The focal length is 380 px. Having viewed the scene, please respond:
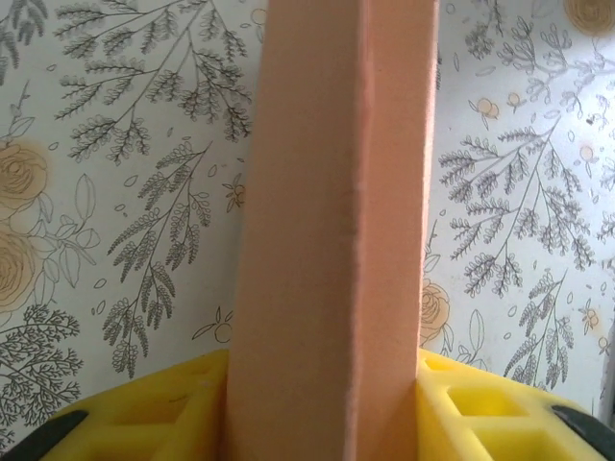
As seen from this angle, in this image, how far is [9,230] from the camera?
16.0 centimetres

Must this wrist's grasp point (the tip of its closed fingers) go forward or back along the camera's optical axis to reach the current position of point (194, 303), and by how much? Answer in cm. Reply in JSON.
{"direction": "forward", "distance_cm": 7.6}

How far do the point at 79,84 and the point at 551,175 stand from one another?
252 millimetres

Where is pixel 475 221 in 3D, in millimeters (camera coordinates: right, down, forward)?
(88, -5, 201)

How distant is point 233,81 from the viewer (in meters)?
0.187

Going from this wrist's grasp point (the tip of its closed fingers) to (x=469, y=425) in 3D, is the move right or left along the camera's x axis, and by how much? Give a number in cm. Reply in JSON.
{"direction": "right", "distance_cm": 2.3}

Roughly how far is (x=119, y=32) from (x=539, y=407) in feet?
0.710

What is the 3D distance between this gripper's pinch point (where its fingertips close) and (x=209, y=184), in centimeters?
11.3

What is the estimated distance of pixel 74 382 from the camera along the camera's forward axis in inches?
6.17

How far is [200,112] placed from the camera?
0.182 metres

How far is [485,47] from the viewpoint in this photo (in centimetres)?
21.7

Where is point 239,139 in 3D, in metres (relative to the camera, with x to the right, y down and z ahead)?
(-0.035, -0.045, 0.183)

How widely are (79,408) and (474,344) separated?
0.589ft

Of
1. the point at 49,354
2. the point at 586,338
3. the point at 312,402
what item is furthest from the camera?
the point at 586,338

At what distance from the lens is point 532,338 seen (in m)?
0.198

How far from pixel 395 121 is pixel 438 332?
0.146 metres

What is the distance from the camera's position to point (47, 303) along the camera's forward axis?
0.159 meters

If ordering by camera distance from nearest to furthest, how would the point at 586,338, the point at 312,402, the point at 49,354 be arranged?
the point at 312,402 → the point at 49,354 → the point at 586,338

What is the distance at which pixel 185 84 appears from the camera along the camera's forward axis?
0.597 ft

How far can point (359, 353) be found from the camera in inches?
2.64

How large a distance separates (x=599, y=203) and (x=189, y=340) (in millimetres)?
238

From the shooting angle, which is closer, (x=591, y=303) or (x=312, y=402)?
(x=312, y=402)

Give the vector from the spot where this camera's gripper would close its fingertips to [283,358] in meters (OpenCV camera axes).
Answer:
(-0.007, -0.011, -0.026)

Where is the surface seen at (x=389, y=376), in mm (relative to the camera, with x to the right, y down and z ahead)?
(15, 27, 69)

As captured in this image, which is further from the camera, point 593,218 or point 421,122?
point 593,218

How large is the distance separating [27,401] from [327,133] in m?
0.171

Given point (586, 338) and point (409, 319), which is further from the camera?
point (586, 338)
